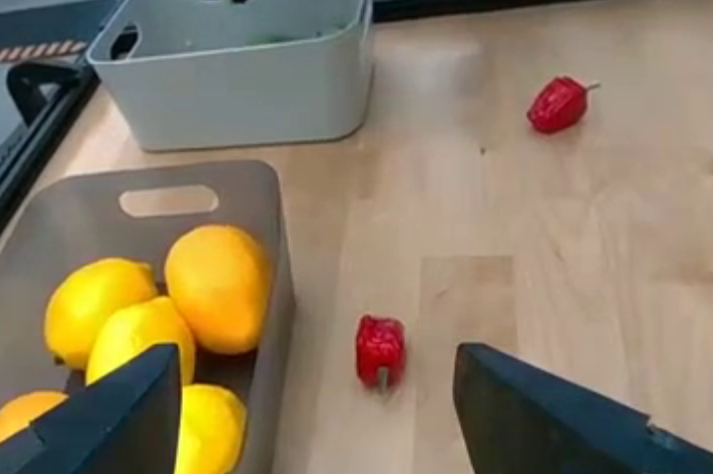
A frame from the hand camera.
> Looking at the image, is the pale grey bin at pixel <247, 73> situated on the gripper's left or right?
Left.
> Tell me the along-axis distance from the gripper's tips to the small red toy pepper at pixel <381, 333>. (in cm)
About 18.1 cm.
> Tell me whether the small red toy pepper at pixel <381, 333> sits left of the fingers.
No.
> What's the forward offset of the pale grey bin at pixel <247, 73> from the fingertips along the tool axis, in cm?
About 34.5 cm.
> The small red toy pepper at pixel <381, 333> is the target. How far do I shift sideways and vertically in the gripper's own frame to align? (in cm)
Right 4.4 cm, down 7.6 cm.
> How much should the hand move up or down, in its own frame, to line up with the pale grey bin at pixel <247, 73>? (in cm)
Up 3.3 cm.
